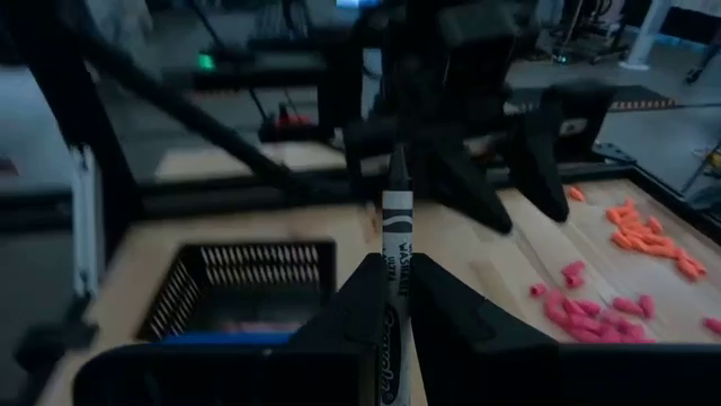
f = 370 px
[request] Is pixel <117, 314> nearer to the camera than the silver-grey crayon at <393, 244>, or the other way round?
[reply] the silver-grey crayon at <393, 244>
[request] Straight-line distance, the silver-grey crayon at <393, 244> to pixel <678, 223>? Report lengths in inches.
[reply] roughly 22.1 inches
[request] Checking: how far is pixel <576, 197> from my camera right now? Report lengths in inches.
[reply] roughly 20.6 inches
[request] What's the depth to pixel <346, 267>? Report lengths in inches.
[reply] roughly 16.2 inches
